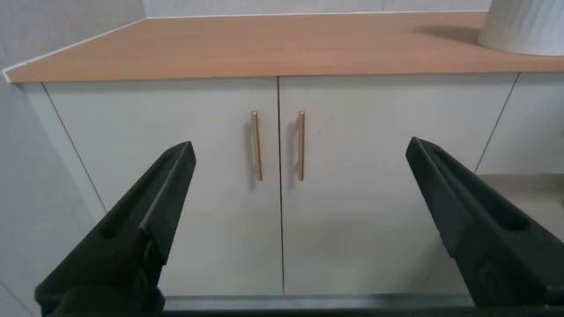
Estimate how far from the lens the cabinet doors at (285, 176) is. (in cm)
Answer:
about 59.3 cm
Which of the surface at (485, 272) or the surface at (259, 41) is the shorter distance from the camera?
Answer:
the surface at (485, 272)
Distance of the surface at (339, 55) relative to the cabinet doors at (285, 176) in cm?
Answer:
about 25.4 cm
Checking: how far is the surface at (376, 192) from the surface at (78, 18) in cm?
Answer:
about 75.6 cm
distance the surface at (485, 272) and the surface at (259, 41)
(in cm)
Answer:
about 60.8 cm
